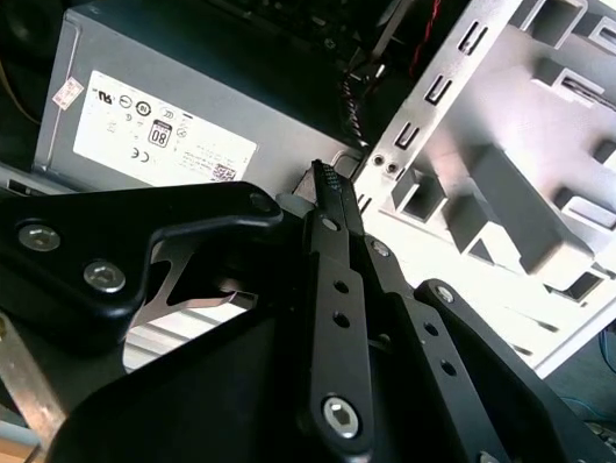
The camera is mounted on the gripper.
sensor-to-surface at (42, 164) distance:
21.5 cm
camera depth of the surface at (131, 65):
19.0 cm
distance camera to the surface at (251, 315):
9.0 cm
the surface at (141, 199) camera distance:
9.9 cm
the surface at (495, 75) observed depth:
34.1 cm
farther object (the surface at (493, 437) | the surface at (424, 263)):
the surface at (424, 263)
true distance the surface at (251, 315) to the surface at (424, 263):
37.4 cm
